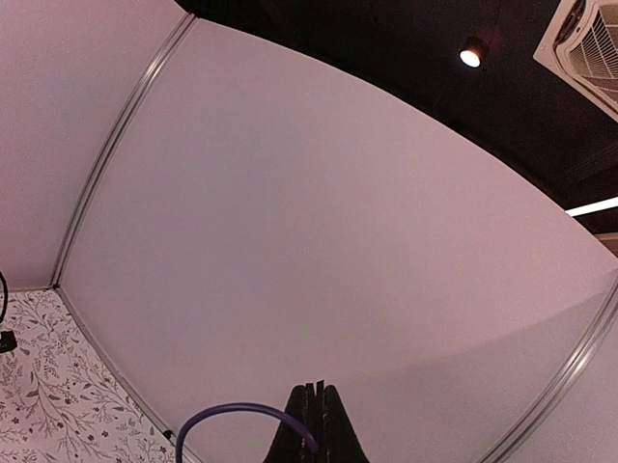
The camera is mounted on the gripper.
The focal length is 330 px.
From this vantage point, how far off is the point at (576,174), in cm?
270.5 cm

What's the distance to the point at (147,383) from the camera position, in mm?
727 mm

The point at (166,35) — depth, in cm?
74.1 cm

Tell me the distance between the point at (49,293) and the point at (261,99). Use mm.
865 mm

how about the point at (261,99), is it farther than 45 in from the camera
No

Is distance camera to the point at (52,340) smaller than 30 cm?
No

